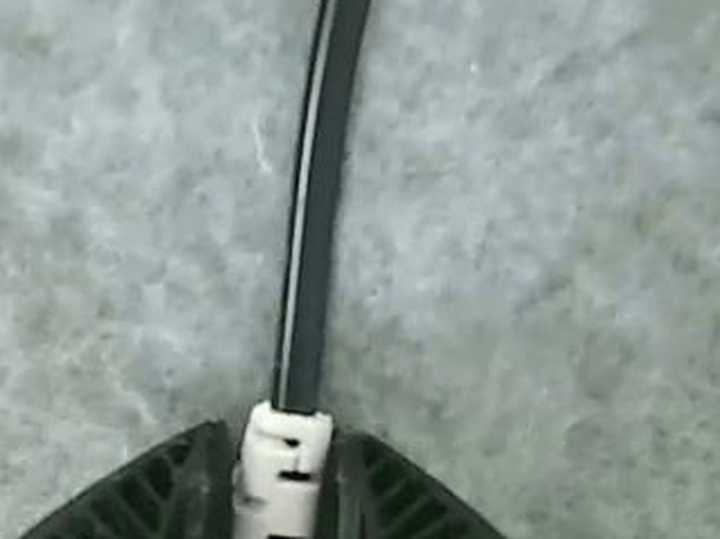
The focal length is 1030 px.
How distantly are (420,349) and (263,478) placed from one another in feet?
0.078

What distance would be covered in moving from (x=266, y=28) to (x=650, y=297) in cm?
5.5

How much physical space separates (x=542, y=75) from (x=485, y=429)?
42 millimetres

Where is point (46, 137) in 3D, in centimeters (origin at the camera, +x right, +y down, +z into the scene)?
(-3.4, -1.4, 11.0)

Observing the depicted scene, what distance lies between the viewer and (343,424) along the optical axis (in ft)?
0.399

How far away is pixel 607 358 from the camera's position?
12.6cm

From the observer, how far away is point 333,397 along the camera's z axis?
12.1 cm

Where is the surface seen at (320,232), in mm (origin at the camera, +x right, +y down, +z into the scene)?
(-4, -4, 115)

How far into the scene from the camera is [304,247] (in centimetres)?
11.5

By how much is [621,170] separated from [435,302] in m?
0.026

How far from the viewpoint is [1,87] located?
108mm

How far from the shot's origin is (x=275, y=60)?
11.3 cm

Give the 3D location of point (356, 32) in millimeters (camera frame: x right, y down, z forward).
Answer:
(0, -25, 111)

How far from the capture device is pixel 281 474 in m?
0.116

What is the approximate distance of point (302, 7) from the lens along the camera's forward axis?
11.2 centimetres

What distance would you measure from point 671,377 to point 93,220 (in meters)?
0.071

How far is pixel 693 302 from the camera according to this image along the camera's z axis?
0.126m

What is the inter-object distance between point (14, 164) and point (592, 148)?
6.5 cm
